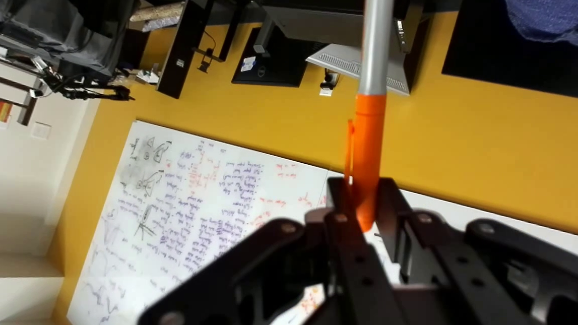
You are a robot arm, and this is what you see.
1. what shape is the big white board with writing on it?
rectangular
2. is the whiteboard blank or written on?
written on
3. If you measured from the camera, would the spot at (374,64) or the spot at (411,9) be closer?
the spot at (374,64)
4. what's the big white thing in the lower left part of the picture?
a whiteboard
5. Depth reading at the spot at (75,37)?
approx. 1.43 metres
